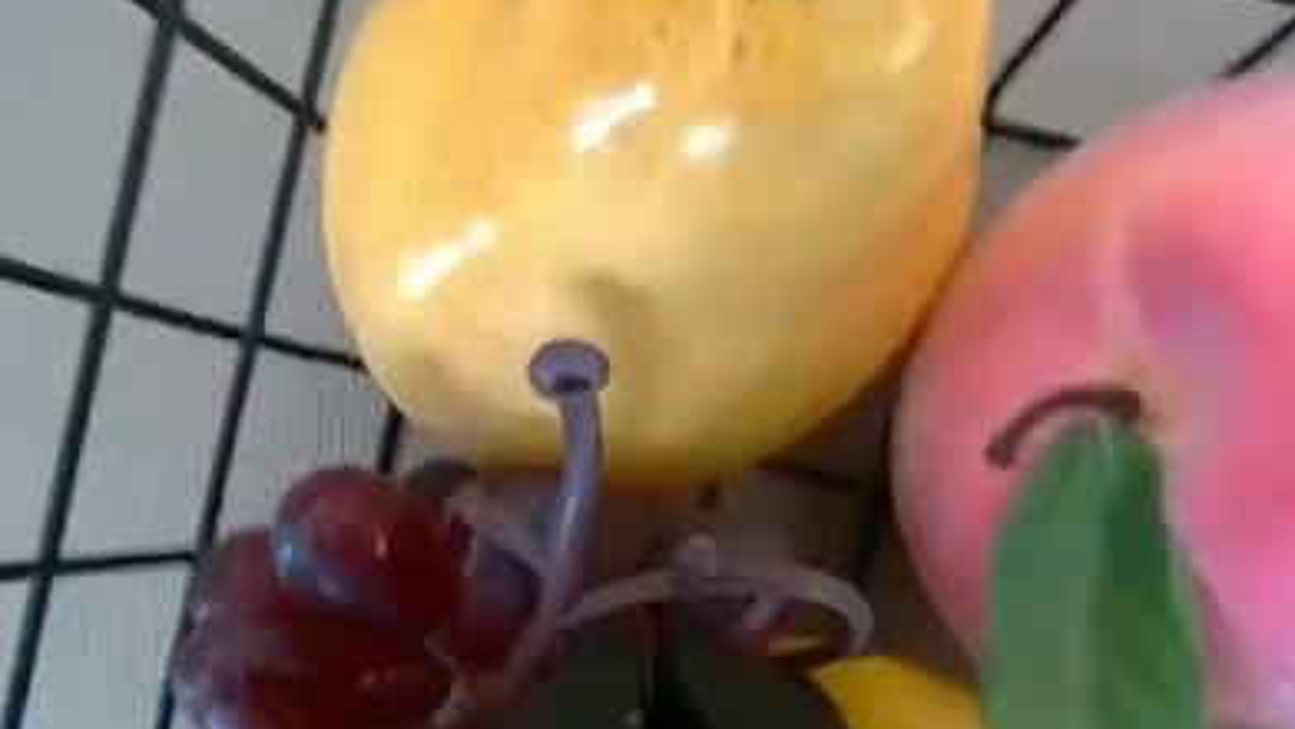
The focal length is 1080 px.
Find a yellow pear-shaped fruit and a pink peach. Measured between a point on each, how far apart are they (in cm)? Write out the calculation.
Yellow pear-shaped fruit: at (647, 160), depth ≈ 9.4 cm
Pink peach: at (1276, 412), depth ≈ 9.6 cm
Difference in the image plane ≈ 6.1 cm
Depth difference = 9.6 − 9.4 = 0.2 cm
Distance = √(difference in the image plane² + depth difference²) = √(6.1² + 0.2²) = 6.1 cm
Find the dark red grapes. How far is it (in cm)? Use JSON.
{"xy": [303, 694], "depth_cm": 10.6}
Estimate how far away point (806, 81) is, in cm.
9.2
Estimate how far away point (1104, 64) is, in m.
0.157
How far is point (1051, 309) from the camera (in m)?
0.110
